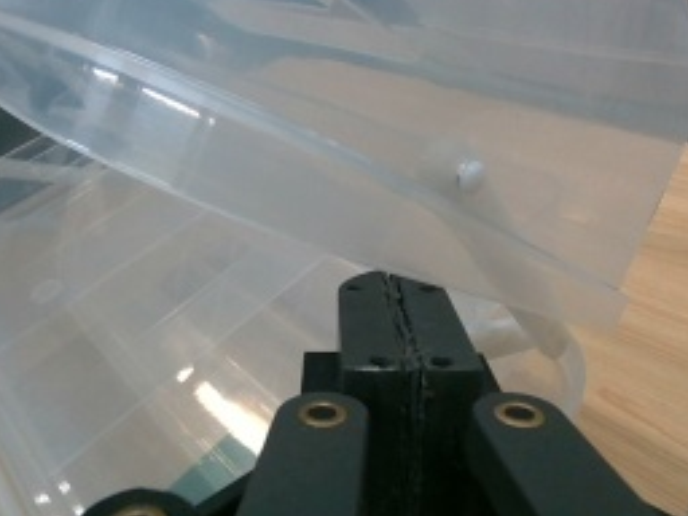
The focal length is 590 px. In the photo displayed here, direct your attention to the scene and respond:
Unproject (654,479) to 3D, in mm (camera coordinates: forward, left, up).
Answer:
(262, -141, -101)

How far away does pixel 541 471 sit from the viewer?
0.061m

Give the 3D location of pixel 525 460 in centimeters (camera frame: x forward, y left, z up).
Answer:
(6.3, -2.0, -2.2)

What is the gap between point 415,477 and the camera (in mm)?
81

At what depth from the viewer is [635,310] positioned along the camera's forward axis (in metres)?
0.335

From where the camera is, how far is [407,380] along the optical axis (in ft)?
0.262

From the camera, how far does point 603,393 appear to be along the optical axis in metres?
0.299

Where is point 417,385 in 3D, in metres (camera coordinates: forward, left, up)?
(0.080, -0.010, -0.018)

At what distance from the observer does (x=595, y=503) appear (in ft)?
0.183

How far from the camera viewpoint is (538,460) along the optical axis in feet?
0.207

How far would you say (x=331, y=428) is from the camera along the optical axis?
6.9 centimetres

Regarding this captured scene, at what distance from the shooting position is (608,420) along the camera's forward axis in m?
0.288
